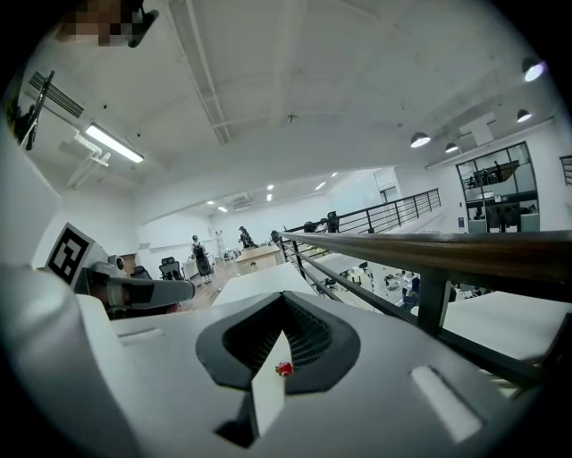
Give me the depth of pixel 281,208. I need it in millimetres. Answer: roughly 6336 mm
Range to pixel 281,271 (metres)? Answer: roughly 1.094 m
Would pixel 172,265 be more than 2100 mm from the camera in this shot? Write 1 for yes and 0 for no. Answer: 1
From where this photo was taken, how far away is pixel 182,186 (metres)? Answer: roughly 2.647 m
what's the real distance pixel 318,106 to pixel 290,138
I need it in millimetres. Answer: roughly 1001 mm
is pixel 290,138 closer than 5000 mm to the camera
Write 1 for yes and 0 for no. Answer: 1
